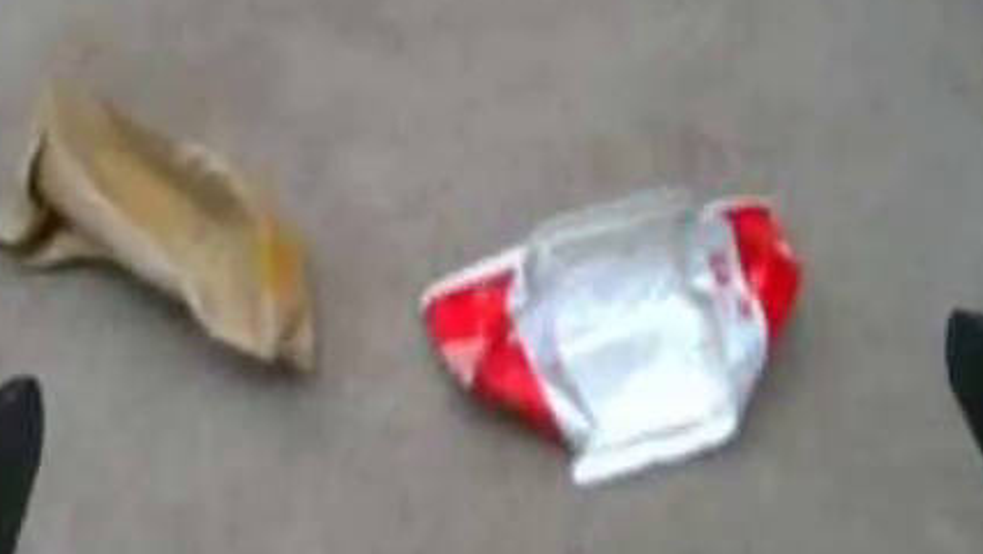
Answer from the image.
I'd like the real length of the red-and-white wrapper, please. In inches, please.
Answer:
5.7 inches
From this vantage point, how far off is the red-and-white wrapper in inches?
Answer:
18.1 inches
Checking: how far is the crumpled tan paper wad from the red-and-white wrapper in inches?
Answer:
8.1 inches
